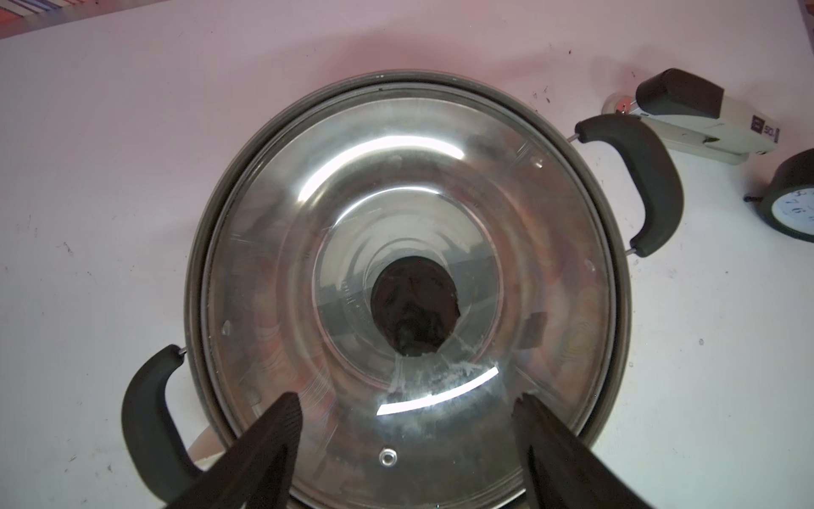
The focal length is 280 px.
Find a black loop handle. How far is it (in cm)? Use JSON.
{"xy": [617, 130], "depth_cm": 17.7}
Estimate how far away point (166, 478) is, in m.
0.153
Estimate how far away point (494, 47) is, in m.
0.304
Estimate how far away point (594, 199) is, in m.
0.184
